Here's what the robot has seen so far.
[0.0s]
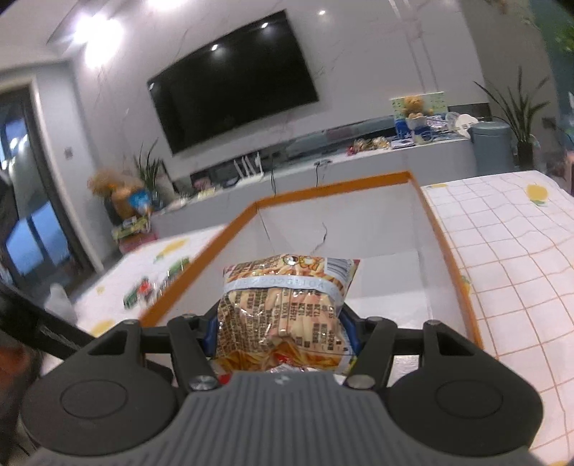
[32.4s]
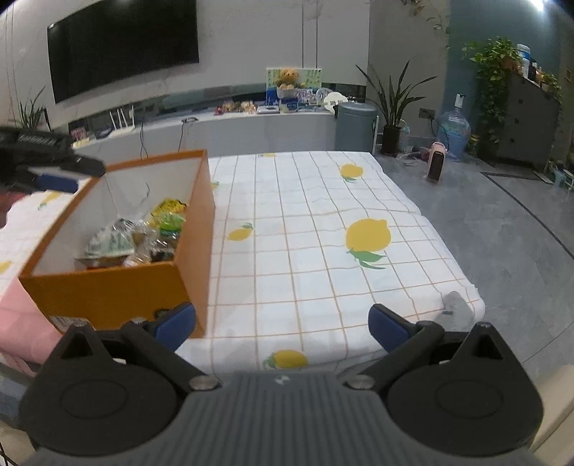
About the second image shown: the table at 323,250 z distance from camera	0.38 metres
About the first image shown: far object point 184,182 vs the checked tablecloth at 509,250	Point 184,182
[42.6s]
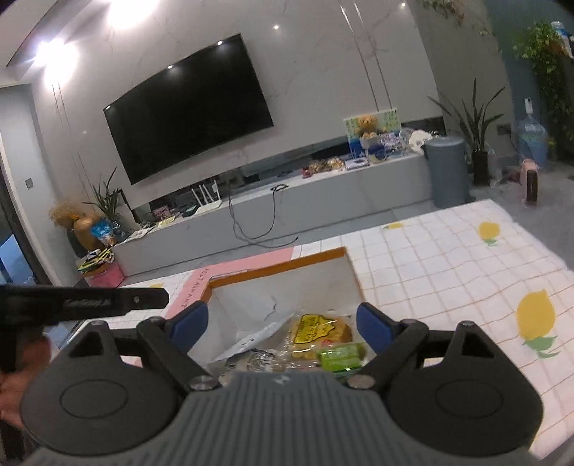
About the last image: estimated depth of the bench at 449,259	0.42 metres
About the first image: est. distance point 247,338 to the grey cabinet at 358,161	1.50 metres
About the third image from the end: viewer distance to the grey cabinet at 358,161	1.45 metres
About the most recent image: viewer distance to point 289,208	1.63 metres
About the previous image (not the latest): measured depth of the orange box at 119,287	0.20 metres
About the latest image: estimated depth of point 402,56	1.35 metres
